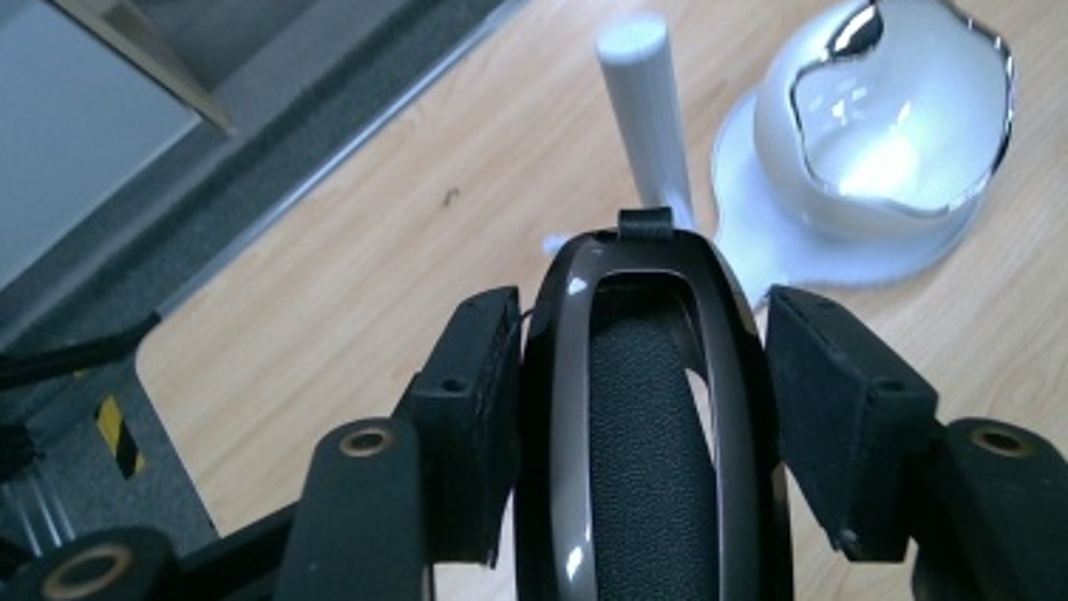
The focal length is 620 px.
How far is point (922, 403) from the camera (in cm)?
7.1
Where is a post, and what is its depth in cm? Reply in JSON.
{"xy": [647, 100], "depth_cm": 18.2}
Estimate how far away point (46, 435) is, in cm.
123.4
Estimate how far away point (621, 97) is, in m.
0.183
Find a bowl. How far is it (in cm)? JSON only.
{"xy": [899, 117], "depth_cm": 39.0}
